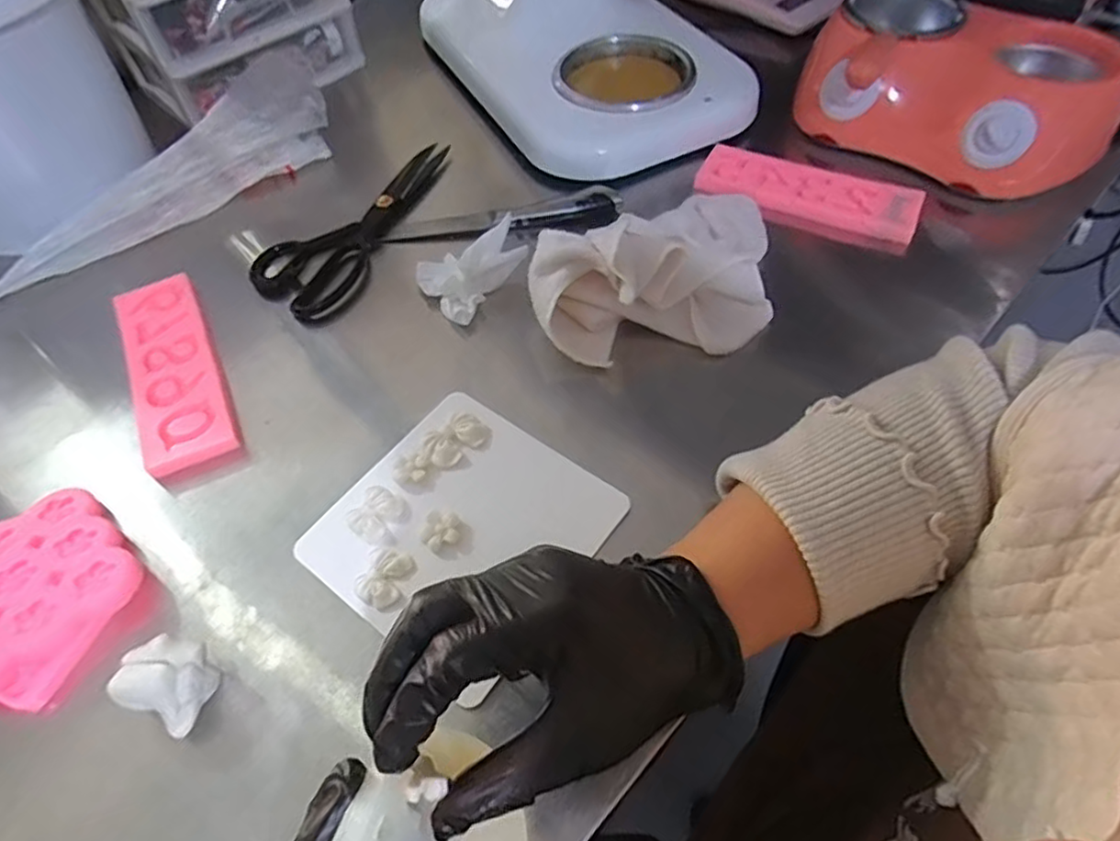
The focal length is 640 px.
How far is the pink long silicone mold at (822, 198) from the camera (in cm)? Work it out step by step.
Edges: (695, 174), (918, 225)
Real span across the view: about 19.0 cm
Span in pixels = sqrt((918 - 695)^2 + (225 - 174)^2) = 229 px
Distance from the camera = focal length * real span / span in pixels = 640 * 19.0 / 229 = 53.1 cm
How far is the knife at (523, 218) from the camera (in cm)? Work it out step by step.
Edges: (386, 243), (621, 197)
Real span across the view: about 19.5 cm
Span in pixels = sqrt((621 - 386)^2 + (243 - 197)^2) = 239 px
Distance from the camera = focal length * real span / span in pixels = 640 * 19.5 / 239 = 52.2 cm
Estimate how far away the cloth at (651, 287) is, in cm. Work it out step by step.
Edges: (528, 281), (763, 282)
Real span across the view: about 17.1 cm
Span in pixels = sqrt((763 - 528)^2 + (282 - 281)^2) = 235 px
Distance from the camera = focal length * real span / span in pixels = 640 * 17.1 / 235 = 46.6 cm
